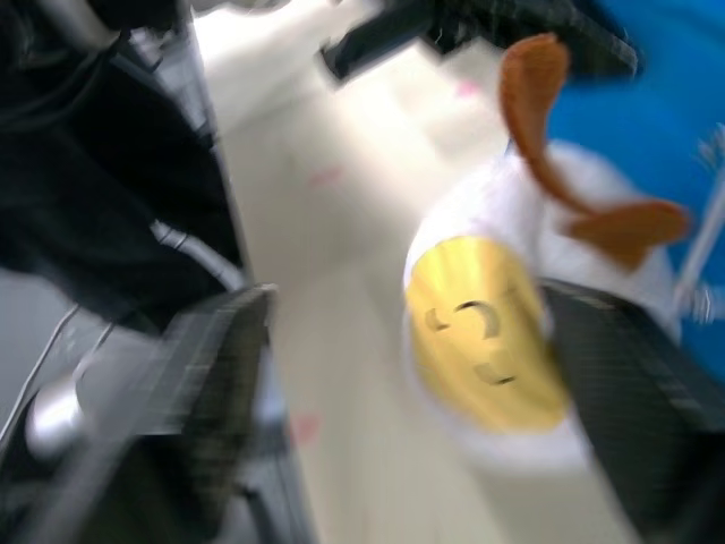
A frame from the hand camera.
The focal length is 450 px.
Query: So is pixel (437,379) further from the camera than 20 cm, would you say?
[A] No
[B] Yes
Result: [A]
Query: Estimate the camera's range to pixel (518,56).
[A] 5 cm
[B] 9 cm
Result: [B]
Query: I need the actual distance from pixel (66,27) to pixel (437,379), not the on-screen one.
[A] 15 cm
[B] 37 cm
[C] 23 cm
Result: [C]
